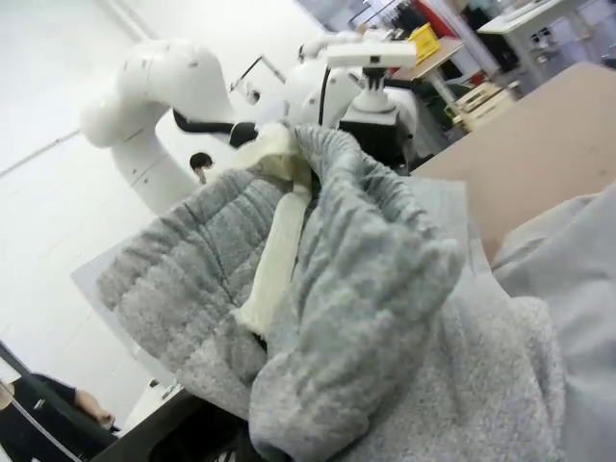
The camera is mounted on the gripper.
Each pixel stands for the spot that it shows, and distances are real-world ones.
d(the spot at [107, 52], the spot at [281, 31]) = 2.2m
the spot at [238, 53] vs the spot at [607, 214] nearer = the spot at [607, 214]
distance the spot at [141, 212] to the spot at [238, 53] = 2.1m
